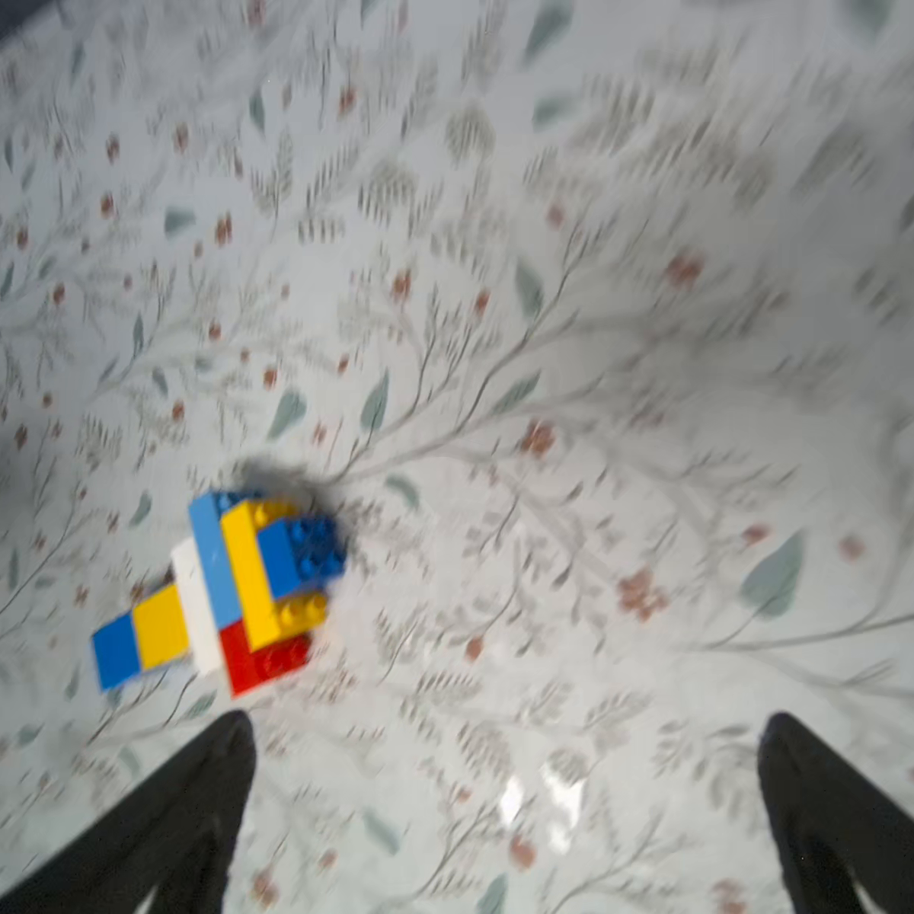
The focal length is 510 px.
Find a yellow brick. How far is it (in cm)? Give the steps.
Position in the image: (161, 630)
Endpoints: (151, 597), (167, 661)
Apparent span = √((167 - 151)² + (661 - 597)²) = 66 px
Actual span ≈ 3.3 cm
Depth = focal length × actual span / apparent span = 510 × 3.3 / 66 = 25.5 cm
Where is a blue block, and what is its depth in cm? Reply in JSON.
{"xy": [115, 642], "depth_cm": 28.5}
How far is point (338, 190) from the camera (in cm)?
29.4
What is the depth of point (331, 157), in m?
0.298
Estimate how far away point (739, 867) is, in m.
0.189
